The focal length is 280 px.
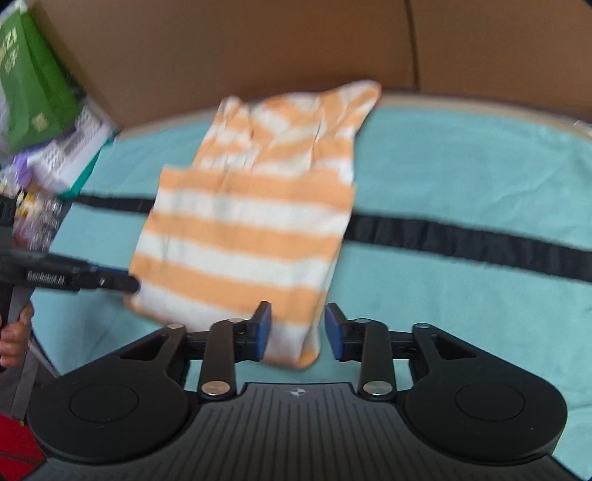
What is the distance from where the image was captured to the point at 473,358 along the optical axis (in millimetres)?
61

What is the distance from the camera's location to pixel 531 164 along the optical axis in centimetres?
19.6

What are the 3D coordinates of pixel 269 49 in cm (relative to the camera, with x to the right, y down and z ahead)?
(-4.3, -25.1, 29.0)

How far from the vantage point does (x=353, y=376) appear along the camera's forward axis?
16.1 centimetres

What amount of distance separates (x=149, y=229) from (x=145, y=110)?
0.369 metres

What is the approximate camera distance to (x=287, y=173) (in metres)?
0.242

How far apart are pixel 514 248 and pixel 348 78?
0.903 feet

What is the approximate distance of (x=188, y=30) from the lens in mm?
275

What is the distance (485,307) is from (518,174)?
0.462 feet

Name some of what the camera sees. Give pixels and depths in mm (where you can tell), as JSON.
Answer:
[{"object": "shirt", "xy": [252, 229], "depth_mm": 220}, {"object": "green package", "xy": [30, 81]}]

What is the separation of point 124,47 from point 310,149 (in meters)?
0.398

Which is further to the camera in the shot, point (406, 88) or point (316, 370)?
point (406, 88)

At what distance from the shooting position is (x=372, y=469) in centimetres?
3.4

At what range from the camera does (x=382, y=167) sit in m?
0.243

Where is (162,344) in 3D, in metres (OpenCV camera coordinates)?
(-0.043, 0.031, 0.073)

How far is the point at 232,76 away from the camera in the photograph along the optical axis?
345 mm

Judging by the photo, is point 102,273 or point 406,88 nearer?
point 102,273
